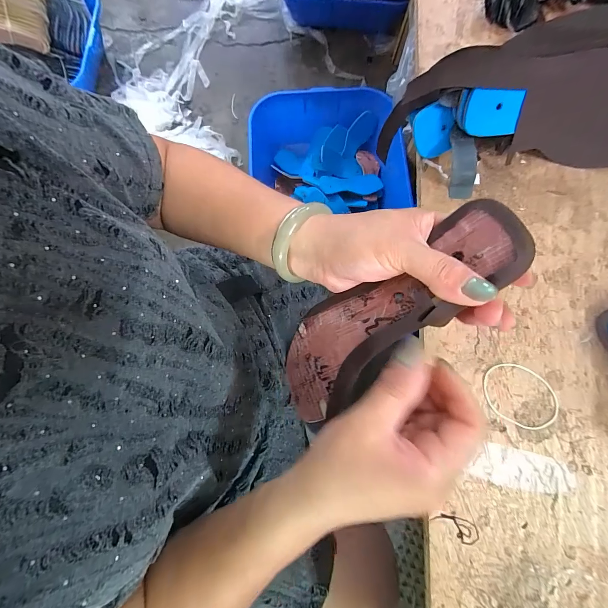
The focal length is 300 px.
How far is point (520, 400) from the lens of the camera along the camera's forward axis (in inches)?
12.43

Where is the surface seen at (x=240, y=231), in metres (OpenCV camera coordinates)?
(-0.059, -0.067, 0.275)

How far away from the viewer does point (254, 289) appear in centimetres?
41.7

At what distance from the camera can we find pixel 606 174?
0.374 metres

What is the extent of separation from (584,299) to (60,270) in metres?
0.487

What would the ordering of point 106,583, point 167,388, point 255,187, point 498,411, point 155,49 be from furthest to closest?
point 155,49
point 498,411
point 255,187
point 167,388
point 106,583

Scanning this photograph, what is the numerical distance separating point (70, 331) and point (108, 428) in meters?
0.065

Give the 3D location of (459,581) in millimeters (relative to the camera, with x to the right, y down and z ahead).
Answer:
(146, 261, 279)

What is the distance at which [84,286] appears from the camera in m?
0.167

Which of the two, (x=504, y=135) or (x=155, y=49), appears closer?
(x=504, y=135)

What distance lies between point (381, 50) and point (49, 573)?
1.714 meters

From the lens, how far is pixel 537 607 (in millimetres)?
276

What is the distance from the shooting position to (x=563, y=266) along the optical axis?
0.349m

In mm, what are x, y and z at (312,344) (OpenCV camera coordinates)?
(7, 35, 257)

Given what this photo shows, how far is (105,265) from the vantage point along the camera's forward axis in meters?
0.179

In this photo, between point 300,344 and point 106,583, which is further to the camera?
point 300,344

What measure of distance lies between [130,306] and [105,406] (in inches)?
2.56

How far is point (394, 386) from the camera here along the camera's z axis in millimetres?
170

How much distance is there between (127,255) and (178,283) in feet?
0.129

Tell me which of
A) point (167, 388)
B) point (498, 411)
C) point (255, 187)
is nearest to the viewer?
point (167, 388)

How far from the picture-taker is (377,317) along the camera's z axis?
0.216m

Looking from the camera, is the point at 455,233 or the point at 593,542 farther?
the point at 593,542

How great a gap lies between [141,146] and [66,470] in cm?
24.8
